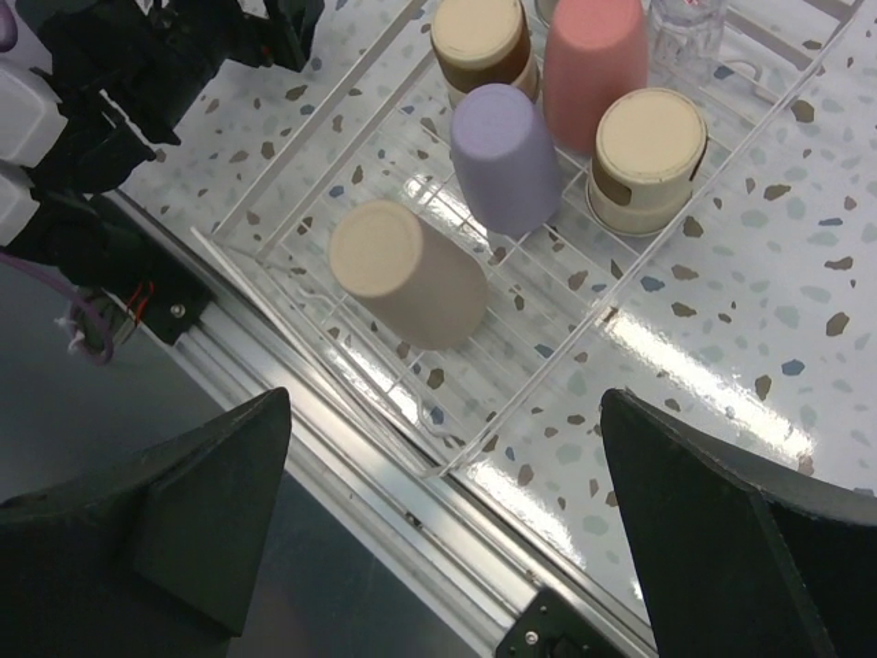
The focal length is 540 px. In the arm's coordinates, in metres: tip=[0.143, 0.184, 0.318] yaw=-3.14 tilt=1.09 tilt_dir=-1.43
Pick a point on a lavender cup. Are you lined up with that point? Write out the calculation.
Lavender cup: pixel (503, 156)
Spot straight below the gripper: (543, 429)
Error right in the image ≈ -0.005 m
Error up in the image ≈ 0.159 m
Image right, in the arm's axes = (cos(yaw), sin(yaw)) = (cos(-3.14), sin(-3.14)) = (-1.000, -0.002)
Image up, in the arm's axes = (-sin(yaw), cos(yaw)) = (0.002, -1.000)
Move = error right × image right + error up × image up = -0.005 × (-1.000, -0.002) + 0.159 × (0.002, -1.000) = (0.005, -0.159) m
Goal = tip + move = (0.143, 0.184) + (0.005, -0.159) = (0.148, 0.025) m
Length of the move = √(0.005² + (-0.159)²) = 0.159 m
Lined up (within 0.02 m)? 0.159 ≥ 0.02, so no
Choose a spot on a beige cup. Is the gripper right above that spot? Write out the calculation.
Beige cup: pixel (398, 266)
Spot straight below the gripper: (543, 429)
Error right in the image ≈ -0.064 m
Error up in the image ≈ 0.087 m
Image right, in the arm's axes = (cos(yaw), sin(yaw)) = (cos(-3.14), sin(-3.14)) = (-1.000, -0.002)
Image up, in the arm's axes = (-sin(yaw), cos(yaw)) = (0.002, -1.000)
Move = error right × image right + error up × image up = -0.064 × (-1.000, -0.002) + 0.087 × (0.002, -1.000) = (0.064, -0.087) m
Goal = tip + move = (0.143, 0.184) + (0.064, -0.087) = (0.207, 0.097) m
Length of the move = √(0.064² + (-0.087)²) = 0.108 m
Lined up (within 0.02 m)? 0.108 ≥ 0.02, so no
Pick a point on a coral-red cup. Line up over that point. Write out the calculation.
Coral-red cup: pixel (598, 44)
Spot straight below the gripper: (543, 429)
Error right in the image ≈ 0.054 m
Error up in the image ≈ 0.224 m
Image right, in the arm's axes = (cos(yaw), sin(yaw)) = (cos(-3.14), sin(-3.14)) = (-1.000, -0.002)
Image up, in the arm's axes = (-sin(yaw), cos(yaw)) = (0.002, -1.000)
Move = error right × image right + error up × image up = 0.054 × (-1.000, -0.002) + 0.224 × (0.002, -1.000) = (-0.054, -0.224) m
Goal = tip + move = (0.143, 0.184) + (-0.054, -0.224) = (0.089, -0.040) m
Length of the move = √((-0.054)² + (-0.224)²) = 0.230 m
Lined up before the move (within 0.02 m)? 0.230 ≥ 0.02, so no
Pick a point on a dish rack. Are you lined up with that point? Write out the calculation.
Dish rack: pixel (555, 280)
Spot straight below the gripper: (543, 429)
Error right in the image ≈ 0.015 m
Error up in the image ≈ 0.124 m
Image right, in the arm's axes = (cos(yaw), sin(yaw)) = (cos(-3.14), sin(-3.14)) = (-1.000, -0.002)
Image up, in the arm's axes = (-sin(yaw), cos(yaw)) = (0.002, -1.000)
Move = error right × image right + error up × image up = 0.015 × (-1.000, -0.002) + 0.124 × (0.002, -1.000) = (-0.015, -0.124) m
Goal = tip + move = (0.143, 0.184) + (-0.015, -0.124) = (0.128, 0.060) m
Length of the move = √((-0.015)² + (-0.124)²) = 0.125 m
Lined up (within 0.02 m)? 0.125 ≥ 0.02, so no
